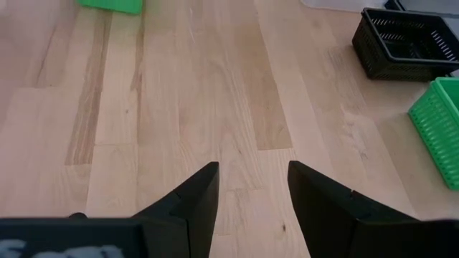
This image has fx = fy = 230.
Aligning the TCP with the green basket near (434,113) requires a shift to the right.
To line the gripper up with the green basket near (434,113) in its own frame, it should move 264 millimetres to the right and 32 millimetres down.
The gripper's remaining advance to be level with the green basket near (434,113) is 206 millimetres.
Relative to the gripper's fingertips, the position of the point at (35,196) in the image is lower.
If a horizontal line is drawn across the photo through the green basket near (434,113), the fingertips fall below it.
